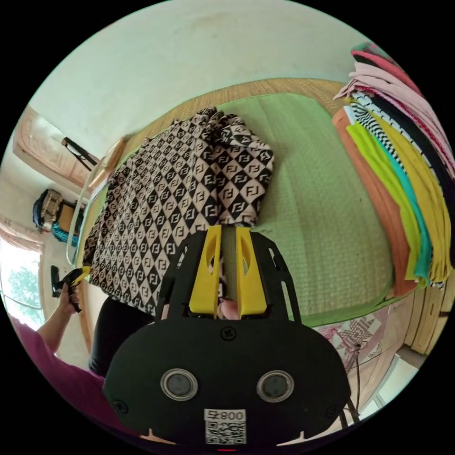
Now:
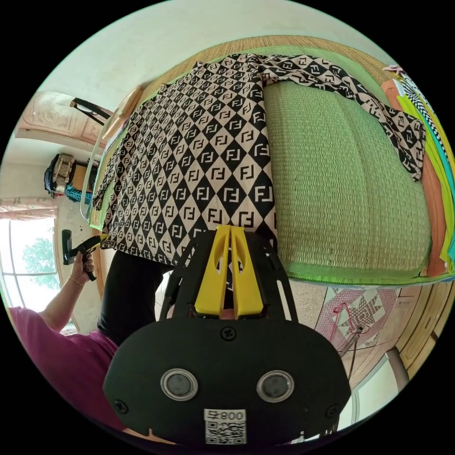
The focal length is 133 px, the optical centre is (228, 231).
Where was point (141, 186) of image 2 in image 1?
[125, 237]
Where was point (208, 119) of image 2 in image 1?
[178, 182]
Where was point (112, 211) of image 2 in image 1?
[100, 252]
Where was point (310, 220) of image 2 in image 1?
hidden
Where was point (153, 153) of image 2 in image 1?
[135, 207]
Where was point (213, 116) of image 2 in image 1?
[181, 180]
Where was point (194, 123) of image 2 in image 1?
[167, 185]
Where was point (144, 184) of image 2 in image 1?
[128, 235]
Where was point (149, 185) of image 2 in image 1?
[131, 237]
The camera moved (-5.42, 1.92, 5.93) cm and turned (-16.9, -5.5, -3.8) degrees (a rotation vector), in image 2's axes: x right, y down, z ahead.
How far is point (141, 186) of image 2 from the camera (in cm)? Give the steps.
In image 1: (125, 237)
Lens distortion: too large to triangulate
Estimated depth ≈ 35.0 cm
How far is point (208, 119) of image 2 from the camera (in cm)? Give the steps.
In image 1: (178, 182)
Lens distortion: too large to triangulate
Estimated depth ≈ 24.7 cm
